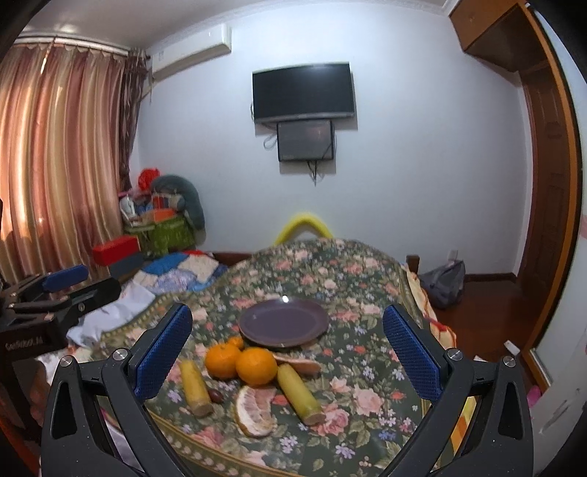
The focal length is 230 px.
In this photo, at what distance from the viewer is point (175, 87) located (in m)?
1.570

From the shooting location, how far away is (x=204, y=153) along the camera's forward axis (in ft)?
5.627

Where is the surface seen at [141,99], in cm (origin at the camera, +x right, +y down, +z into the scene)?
(-152.0, -150.2, 165.1)

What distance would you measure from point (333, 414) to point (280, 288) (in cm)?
43.0

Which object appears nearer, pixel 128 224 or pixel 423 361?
pixel 423 361

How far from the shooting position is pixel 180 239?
1.742 m

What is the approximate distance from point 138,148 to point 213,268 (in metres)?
1.736

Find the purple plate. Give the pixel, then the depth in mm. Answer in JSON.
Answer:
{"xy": [284, 323], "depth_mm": 477}

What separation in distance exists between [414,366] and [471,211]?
194.8 centimetres

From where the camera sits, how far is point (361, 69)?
124.0 cm

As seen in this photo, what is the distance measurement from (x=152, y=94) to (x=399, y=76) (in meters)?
2.267

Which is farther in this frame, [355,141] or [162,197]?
[162,197]

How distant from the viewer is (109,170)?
1438mm

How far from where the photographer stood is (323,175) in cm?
157.4

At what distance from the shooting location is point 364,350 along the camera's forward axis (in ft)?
1.262

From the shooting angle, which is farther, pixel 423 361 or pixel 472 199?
pixel 472 199

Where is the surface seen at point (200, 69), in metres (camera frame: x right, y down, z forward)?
(-0.770, -1.546, 1.477)

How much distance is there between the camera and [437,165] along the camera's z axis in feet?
4.388
